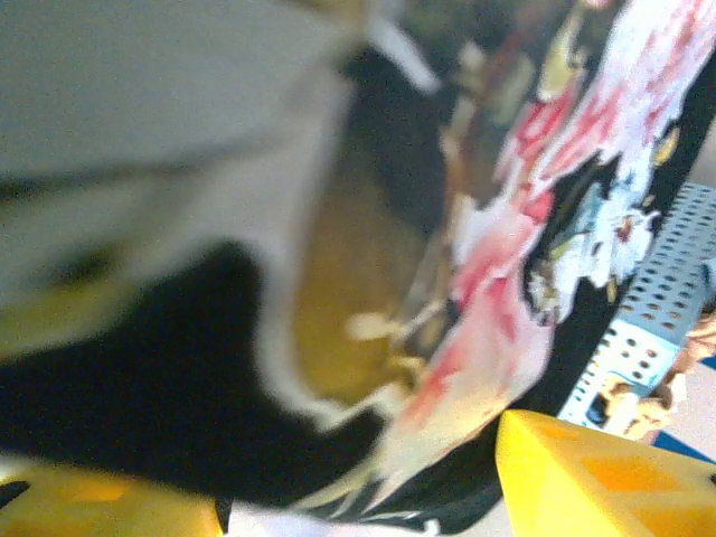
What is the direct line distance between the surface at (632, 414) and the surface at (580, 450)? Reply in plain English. Estimated: 36.1 centimetres.
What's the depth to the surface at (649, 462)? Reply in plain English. The camera is 6.8 centimetres from the surface at (649, 462).
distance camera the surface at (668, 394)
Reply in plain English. The camera is 36.5 centimetres from the surface at (668, 394).
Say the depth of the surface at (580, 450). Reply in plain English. I'd estimate 7.1 centimetres.
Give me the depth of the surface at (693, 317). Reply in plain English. 34.8 centimetres.
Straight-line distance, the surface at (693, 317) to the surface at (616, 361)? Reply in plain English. They're about 6.8 centimetres apart.
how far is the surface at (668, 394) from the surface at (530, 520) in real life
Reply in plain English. My estimate is 37.4 centimetres.
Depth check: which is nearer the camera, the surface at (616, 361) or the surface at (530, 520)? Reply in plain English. The surface at (530, 520), it seems.
